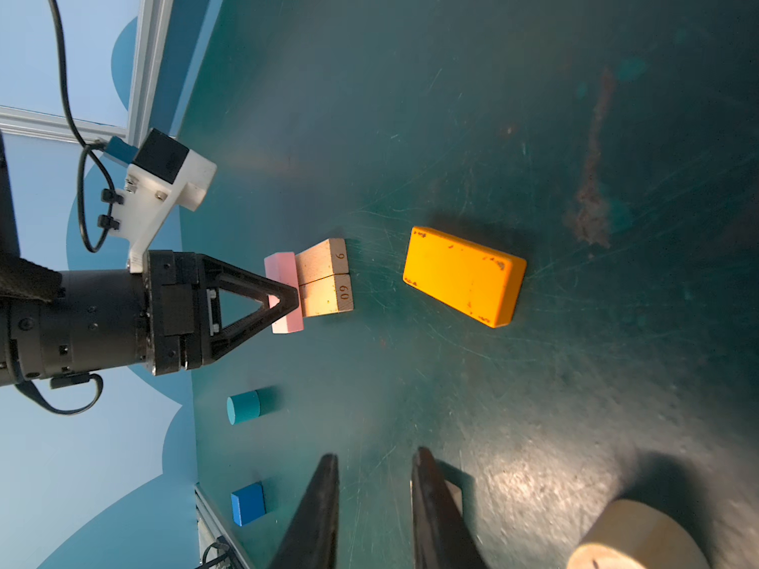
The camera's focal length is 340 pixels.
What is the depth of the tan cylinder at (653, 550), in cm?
10.0
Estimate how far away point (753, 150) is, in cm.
9.2
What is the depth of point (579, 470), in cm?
13.1
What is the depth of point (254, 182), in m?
0.386
